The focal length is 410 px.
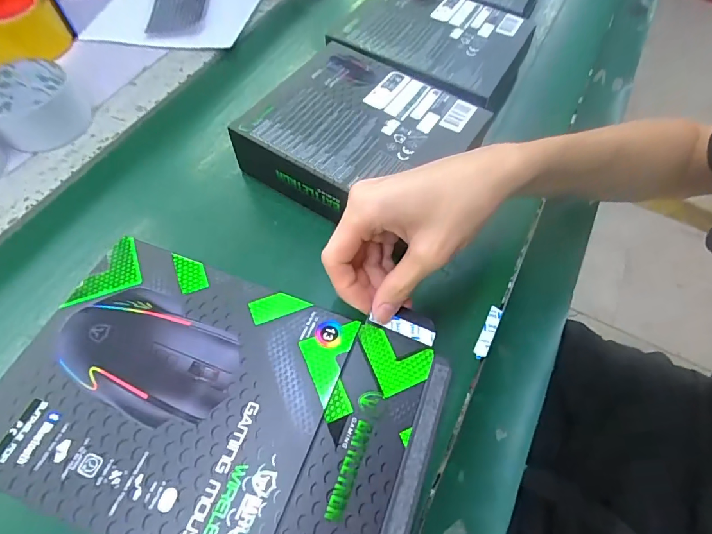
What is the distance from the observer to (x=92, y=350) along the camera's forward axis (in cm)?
25.1

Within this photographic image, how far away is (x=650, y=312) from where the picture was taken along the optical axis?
122.9 centimetres

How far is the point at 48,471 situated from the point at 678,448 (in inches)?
17.90

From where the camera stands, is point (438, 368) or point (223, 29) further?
point (223, 29)

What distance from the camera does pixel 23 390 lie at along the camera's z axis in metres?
0.24

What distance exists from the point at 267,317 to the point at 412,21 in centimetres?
36.6

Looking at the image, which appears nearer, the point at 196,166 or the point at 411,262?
the point at 411,262

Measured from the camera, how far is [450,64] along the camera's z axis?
1.335 ft

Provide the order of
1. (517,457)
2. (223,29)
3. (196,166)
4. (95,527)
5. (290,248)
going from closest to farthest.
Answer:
(95,527)
(517,457)
(290,248)
(196,166)
(223,29)

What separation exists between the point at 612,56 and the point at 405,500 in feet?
1.91

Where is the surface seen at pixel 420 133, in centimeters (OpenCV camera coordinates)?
(5.7, -11.7, 35.8)

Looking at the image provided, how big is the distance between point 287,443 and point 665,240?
138.4 cm

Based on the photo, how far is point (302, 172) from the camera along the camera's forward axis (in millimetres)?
334

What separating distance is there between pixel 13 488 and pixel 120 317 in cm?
9.7

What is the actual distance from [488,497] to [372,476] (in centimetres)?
9.2

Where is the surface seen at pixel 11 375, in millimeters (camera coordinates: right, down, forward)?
(-197, 62, 245)

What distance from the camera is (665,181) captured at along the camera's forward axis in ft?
1.09

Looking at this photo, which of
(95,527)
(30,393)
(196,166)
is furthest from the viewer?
(196,166)

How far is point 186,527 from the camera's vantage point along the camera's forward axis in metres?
0.21

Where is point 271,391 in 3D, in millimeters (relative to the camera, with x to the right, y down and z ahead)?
(-50, 74, 244)

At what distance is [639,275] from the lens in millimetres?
1228

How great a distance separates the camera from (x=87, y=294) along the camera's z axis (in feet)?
0.88
